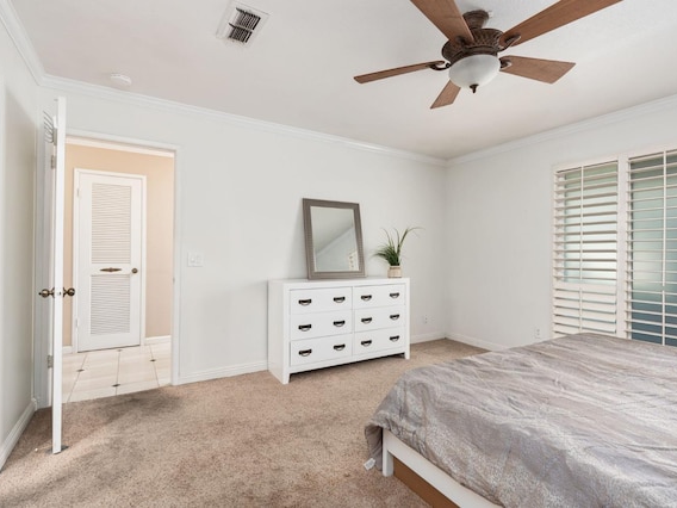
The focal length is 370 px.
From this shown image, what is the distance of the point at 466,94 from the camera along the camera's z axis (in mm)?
2989

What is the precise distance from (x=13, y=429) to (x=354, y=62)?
124 inches

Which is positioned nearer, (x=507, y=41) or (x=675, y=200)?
(x=507, y=41)

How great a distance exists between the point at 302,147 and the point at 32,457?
3.19m

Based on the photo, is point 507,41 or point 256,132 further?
point 256,132

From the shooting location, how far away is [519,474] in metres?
1.15

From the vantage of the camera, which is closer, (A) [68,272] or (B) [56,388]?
(B) [56,388]

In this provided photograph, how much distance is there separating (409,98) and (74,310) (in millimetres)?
4392

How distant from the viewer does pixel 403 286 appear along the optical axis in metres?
4.02

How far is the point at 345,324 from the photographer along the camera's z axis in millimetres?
3644

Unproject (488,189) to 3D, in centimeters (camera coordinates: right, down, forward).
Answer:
(184, -80, 447)

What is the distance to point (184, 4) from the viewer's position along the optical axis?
1965 mm

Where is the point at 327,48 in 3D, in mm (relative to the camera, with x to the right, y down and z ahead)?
(-68, -1301, 2339)

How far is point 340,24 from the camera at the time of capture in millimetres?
2094

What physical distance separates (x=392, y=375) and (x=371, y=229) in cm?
171

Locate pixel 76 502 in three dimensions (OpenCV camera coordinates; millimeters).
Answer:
(-1220, 1162, 1762)

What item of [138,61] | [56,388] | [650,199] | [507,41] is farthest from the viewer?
[650,199]

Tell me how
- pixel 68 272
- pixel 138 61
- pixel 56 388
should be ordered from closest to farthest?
pixel 56 388, pixel 138 61, pixel 68 272

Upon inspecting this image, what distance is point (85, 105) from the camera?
2.95 m

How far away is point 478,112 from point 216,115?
2.41m

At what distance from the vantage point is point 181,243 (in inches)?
131

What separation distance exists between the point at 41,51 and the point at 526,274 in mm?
4578

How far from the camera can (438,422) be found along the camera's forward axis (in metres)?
1.50
